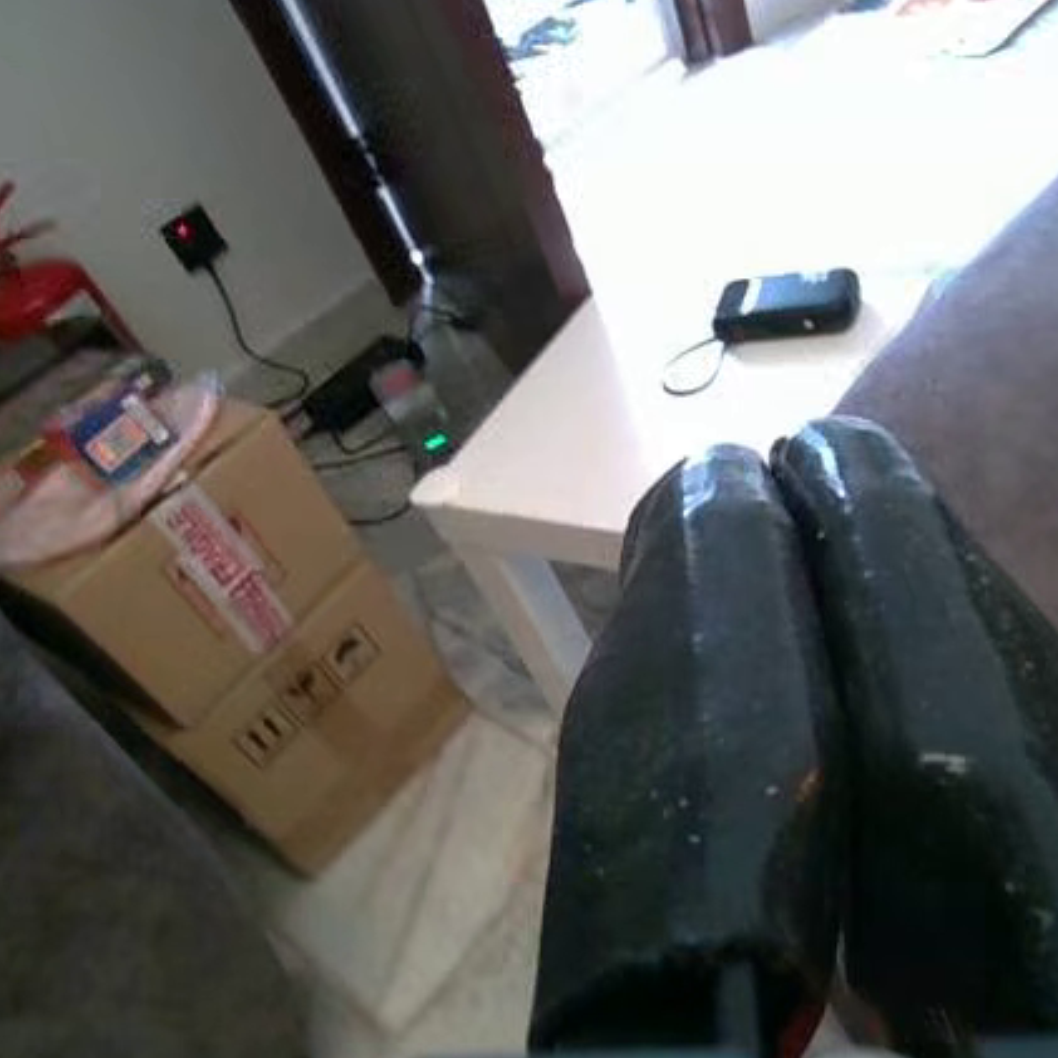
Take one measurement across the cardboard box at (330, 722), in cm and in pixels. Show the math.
Actual size ≈ 23.1 cm
Endpoints: (227, 801), (431, 646)
Apparent size = √((431 − 227)² + (801 − 646)²) = 256 px
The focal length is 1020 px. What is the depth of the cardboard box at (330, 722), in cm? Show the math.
Distance from the camera = focal length × actual size ÷ apparent size = 1020 × 23.1 ÷ 256 = 92.0 cm
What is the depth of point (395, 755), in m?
1.020
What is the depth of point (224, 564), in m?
0.853
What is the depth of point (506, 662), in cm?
113.2
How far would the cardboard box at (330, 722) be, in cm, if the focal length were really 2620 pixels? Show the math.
Distance from the camera = focal length × actual size ÷ apparent size = 2620 × 23.1 ÷ 256 = 236.4 cm
